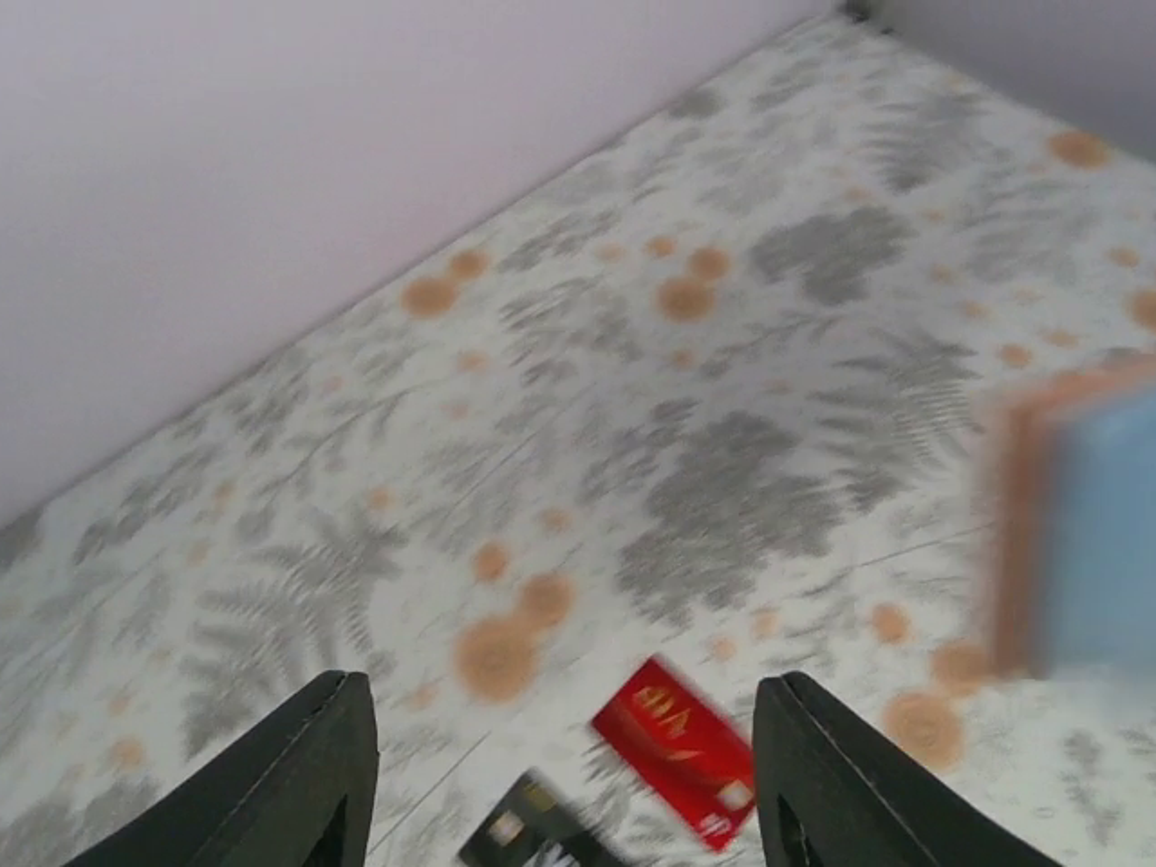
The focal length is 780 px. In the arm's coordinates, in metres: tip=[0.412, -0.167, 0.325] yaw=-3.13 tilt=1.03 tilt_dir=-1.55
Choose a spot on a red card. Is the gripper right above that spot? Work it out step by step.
Red card: pixel (665, 730)
Where the gripper would land: below the picture
Error right in the picture ≈ 0.042 m
Error up in the picture ≈ 0.072 m
Picture right, in the arm's axes = (cos(yaw), sin(yaw)) = (cos(-3.13), sin(-3.13)) = (-1.000, -0.012)
Picture up, in the arm's axes = (-sin(yaw), cos(yaw)) = (0.012, -1.000)
Move = error right × picture right + error up × picture up = 0.042 × (-1.000, -0.012) + 0.072 × (0.012, -1.000) = (-0.041, -0.073) m
Goal = tip + move = (0.412, -0.167) + (-0.041, -0.073) = (0.371, -0.240) m
Length of the move = √((-0.041)² + (-0.073)²) = 0.084 m
Lined up (within 0.02 m)? 0.084 ≥ 0.02, so no
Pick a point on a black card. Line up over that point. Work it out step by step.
Black card: pixel (531, 835)
Where the gripper would land: below the picture
Error right in the picture ≈ -0.026 m
Error up in the picture ≈ 0.024 m
Picture right, in the arm's axes = (cos(yaw), sin(yaw)) = (cos(-3.13), sin(-3.13)) = (-1.000, -0.012)
Picture up, in the arm's axes = (-sin(yaw), cos(yaw)) = (0.012, -1.000)
Move = error right × picture right + error up × picture up = -0.026 × (-1.000, -0.012) + 0.024 × (0.012, -1.000) = (0.026, -0.024) m
Goal = tip + move = (0.412, -0.167) + (0.026, -0.024) = (0.438, -0.191) m
Length of the move = √(0.026² + (-0.024)²) = 0.035 m
Lined up before the move (within 0.02 m)? 0.035 ≥ 0.02, so no
